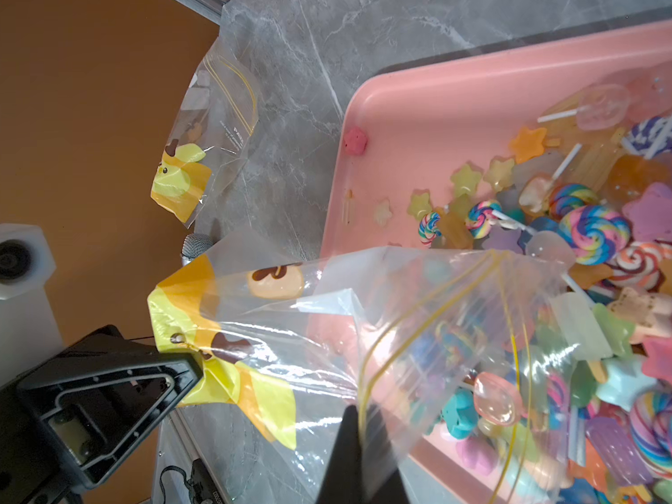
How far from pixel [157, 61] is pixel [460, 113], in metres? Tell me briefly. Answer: Looks like 0.577 m.
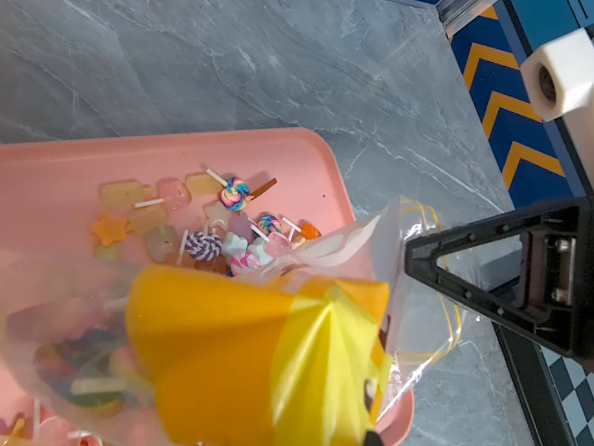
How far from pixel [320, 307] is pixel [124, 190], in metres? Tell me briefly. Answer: Looks like 0.257 m.
